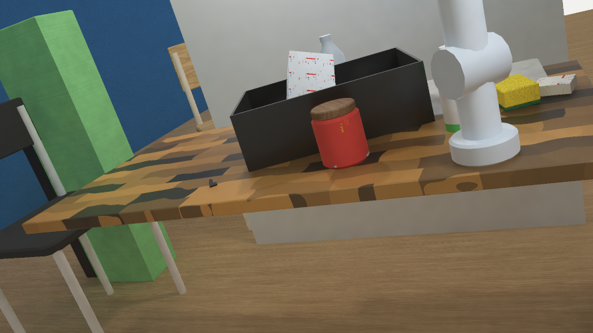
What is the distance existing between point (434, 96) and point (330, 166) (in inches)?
15.24

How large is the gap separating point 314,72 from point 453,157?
412 mm

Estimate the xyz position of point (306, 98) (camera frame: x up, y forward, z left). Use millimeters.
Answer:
(129, 926, -18)

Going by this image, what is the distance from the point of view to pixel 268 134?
3.117ft

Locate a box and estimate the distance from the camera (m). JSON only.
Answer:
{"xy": [557, 84], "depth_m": 0.869}

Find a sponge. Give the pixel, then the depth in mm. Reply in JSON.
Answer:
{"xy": [518, 92], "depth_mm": 859}

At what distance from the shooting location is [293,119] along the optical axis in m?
0.939

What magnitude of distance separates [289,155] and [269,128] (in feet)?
0.220

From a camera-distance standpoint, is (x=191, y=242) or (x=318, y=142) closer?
(x=318, y=142)

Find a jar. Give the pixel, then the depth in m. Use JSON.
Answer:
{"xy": [339, 133], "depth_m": 0.821}

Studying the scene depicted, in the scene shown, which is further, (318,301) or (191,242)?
(191,242)

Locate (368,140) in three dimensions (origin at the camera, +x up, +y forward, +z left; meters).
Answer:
(0.052, 0.957, -0.141)

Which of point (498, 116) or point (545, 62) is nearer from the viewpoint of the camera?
point (498, 116)

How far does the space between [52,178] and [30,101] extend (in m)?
0.302

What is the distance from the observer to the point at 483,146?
68.0 cm

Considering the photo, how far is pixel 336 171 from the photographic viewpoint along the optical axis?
2.780 feet

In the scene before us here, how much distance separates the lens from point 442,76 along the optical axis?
27.14 inches

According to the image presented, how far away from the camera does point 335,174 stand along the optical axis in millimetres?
833

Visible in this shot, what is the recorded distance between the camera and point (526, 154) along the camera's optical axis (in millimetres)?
691

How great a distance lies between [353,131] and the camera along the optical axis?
826 millimetres
